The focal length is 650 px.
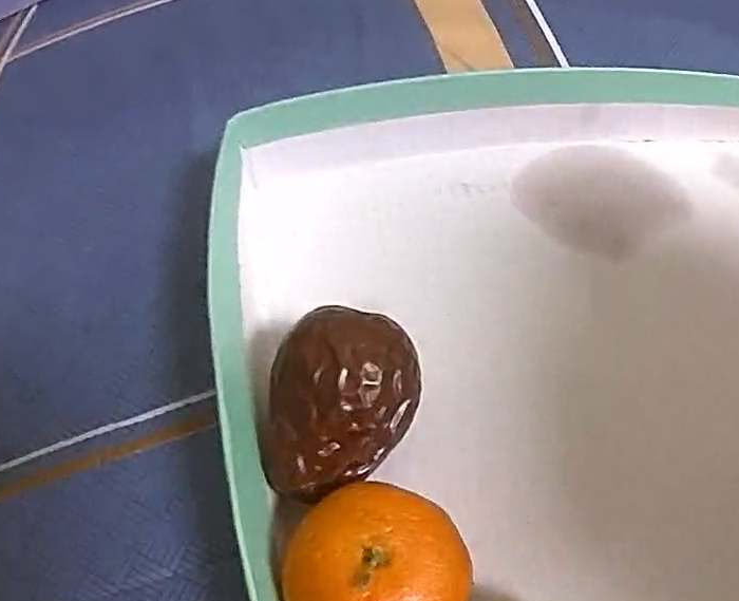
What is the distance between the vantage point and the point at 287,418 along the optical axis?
13.7cm

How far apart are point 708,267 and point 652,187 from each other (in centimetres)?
3.5

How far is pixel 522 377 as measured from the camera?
164mm

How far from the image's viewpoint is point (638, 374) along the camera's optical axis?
163 millimetres

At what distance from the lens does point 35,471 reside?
162mm

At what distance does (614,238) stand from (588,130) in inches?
1.81

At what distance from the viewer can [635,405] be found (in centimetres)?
15.8

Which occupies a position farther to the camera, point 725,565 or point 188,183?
point 188,183

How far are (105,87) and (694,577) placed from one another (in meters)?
0.277

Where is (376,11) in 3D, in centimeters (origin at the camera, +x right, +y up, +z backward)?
(-0.4, 12.6, -26.1)

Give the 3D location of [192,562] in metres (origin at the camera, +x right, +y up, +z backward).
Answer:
(-0.045, -0.060, -0.145)

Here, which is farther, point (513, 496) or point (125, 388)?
point (125, 388)

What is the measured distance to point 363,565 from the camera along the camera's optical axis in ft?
0.363

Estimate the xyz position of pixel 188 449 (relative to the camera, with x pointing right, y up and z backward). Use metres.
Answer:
(-0.048, -0.036, -0.161)

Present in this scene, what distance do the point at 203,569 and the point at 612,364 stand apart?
0.118 metres

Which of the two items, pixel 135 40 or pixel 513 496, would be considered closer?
pixel 513 496

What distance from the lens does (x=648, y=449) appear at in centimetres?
15.1

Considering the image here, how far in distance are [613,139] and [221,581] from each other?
187 mm

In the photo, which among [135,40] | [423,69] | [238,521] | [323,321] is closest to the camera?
[238,521]

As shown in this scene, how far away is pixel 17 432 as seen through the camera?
0.556 ft

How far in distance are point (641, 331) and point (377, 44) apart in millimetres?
153

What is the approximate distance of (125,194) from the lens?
0.698 feet

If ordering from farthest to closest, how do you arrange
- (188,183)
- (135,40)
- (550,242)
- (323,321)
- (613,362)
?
(135,40), (188,183), (550,242), (613,362), (323,321)
